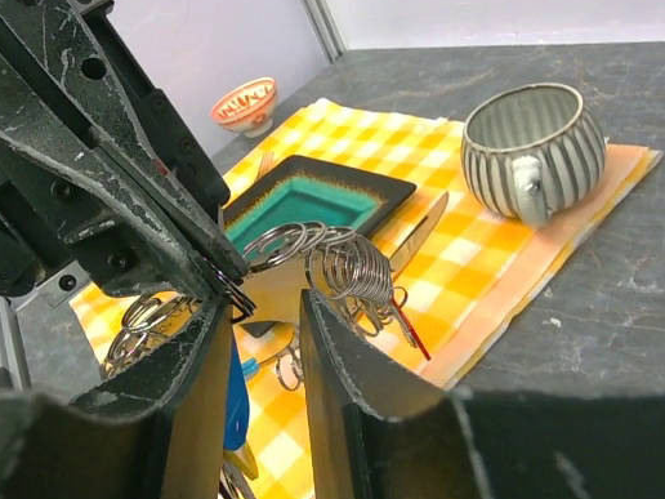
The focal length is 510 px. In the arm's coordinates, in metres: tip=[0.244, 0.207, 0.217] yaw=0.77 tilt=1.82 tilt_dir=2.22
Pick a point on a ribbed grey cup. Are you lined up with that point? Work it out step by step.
Ribbed grey cup: at (534, 148)
Where the gripper would land, going straight down: (265, 301)
Error right in the picture ~ 0.147 m
Error up in the picture ~ 0.207 m
Picture right, in the arm's axes = (cos(yaw), sin(yaw)) = (cos(0.77), sin(0.77)) = (0.718, 0.696)
Picture up, in the arm's axes = (-sin(yaw), cos(yaw)) = (-0.696, 0.718)
Move = error right * picture right + error up * picture up = 0.147 * (0.718, 0.696) + 0.207 * (-0.696, 0.718) = (-0.039, 0.251) m
Target = tip + move = (0.244, 0.207) + (-0.039, 0.251) = (0.205, 0.458) m
Distance to move = sqrt((-0.039)**2 + 0.251**2) = 0.254 m
Lined up (within 0.02 m)? 0.254 >= 0.02, so no
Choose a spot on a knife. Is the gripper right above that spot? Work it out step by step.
Knife: at (422, 230)
Where the gripper would land, going straight down: (265, 301)
Error right in the picture ~ 0.060 m
Error up in the picture ~ 0.258 m
Picture right, in the arm's axes = (cos(yaw), sin(yaw)) = (cos(0.77), sin(0.77)) = (0.718, 0.696)
Picture up, in the arm's axes = (-sin(yaw), cos(yaw)) = (-0.696, 0.718)
Move = error right * picture right + error up * picture up = 0.060 * (0.718, 0.696) + 0.258 * (-0.696, 0.718) = (-0.136, 0.227) m
Target = tip + move = (0.244, 0.207) + (-0.136, 0.227) = (0.108, 0.434) m
Distance to move = sqrt((-0.136)**2 + 0.227**2) = 0.265 m
Lined up (within 0.02 m)? 0.265 >= 0.02, so no
